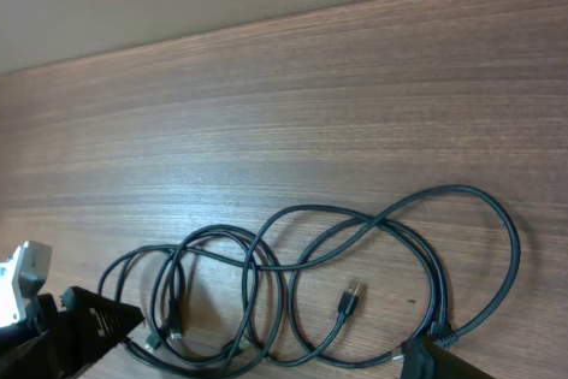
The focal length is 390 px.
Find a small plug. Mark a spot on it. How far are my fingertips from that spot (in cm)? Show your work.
Where the fingertips would meet: pixel (234, 359), depth ≈ 9.5 cm
Small plug: pixel (348, 305), depth ≈ 35.0 cm
Ahead = object depth − fingertip depth = 35.0 − 9.5 = 25.5 cm
Right of the fingertips ≈ 10.2 cm
Down from the fingertips ≈ 4.5 cm
Straight-line distance = √(ahead² + right² + down²) = √(25.5² + 10.2² + 4.5²) = 27.8 cm
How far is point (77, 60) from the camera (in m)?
0.639
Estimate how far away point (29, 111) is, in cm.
67.9
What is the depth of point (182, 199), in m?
0.475
